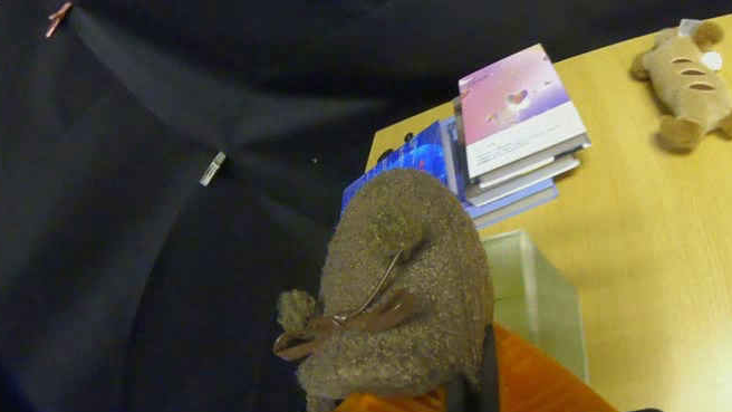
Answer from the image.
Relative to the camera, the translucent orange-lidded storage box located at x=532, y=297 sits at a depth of 23.0 centimeters.
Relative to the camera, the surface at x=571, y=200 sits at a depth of 42.5 centimeters.
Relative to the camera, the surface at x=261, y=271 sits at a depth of 93.8 centimeters.
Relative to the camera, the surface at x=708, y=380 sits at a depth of 19.6 centimeters.
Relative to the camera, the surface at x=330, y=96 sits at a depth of 84.3 centimeters.
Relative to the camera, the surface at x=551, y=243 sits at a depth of 41.6 centimeters.
